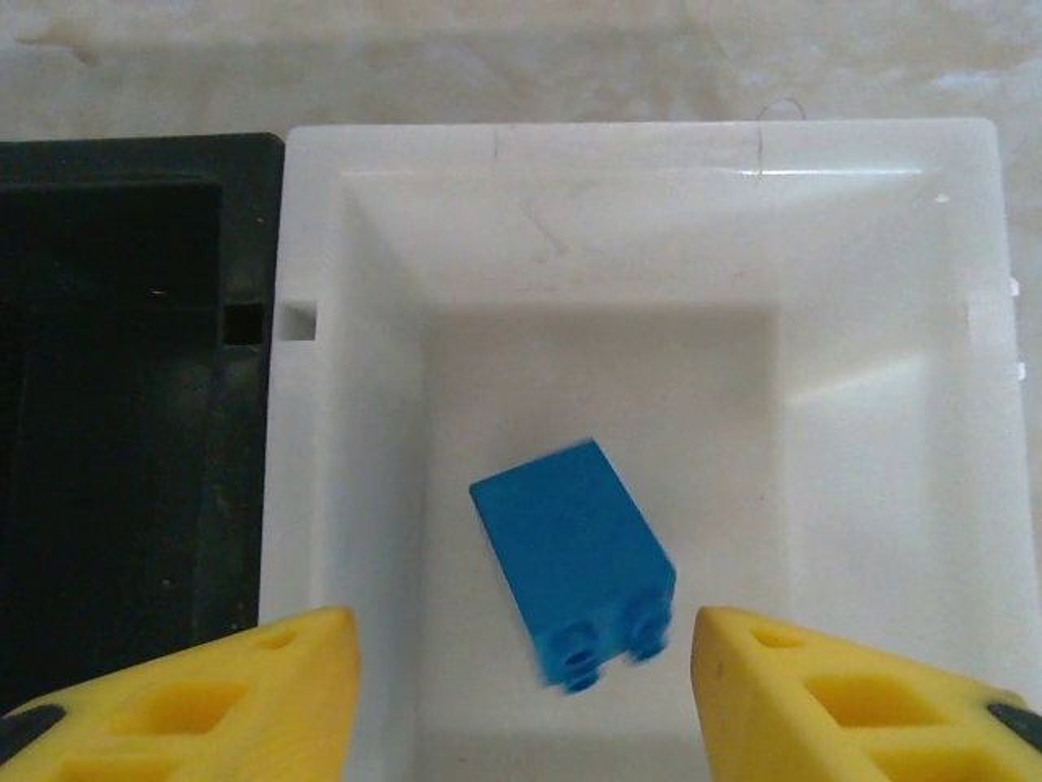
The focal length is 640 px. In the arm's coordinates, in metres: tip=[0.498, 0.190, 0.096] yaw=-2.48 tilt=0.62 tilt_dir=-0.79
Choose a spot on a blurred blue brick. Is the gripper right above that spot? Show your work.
Blurred blue brick: at (573, 564)
Going straight down, the gripper lands at: (539, 601)
Error right in the picture ≈ 0.007 m
Error up in the picture ≈ 0.007 m
Picture right, in the arm's axes = (cos(yaw), sin(yaw)) = (cos(-2.48), sin(-2.48)) = (-0.789, -0.614)
Picture up, in the arm's axes = (-sin(yaw), cos(yaw)) = (0.614, -0.789)
Move = error right · picture right + error up · picture up = 0.007 · (-0.789, -0.614) + 0.007 · (0.614, -0.789) = (-0.001, -0.010) m
Goal = tip + move = (0.498, 0.190) + (-0.001, -0.010) = (0.497, 0.180) m
Distance to move = √((-0.001)² + (-0.010)²) = 0.010 m
Lined up (within 0.02 m)? 0.010 < 0.02, so yes
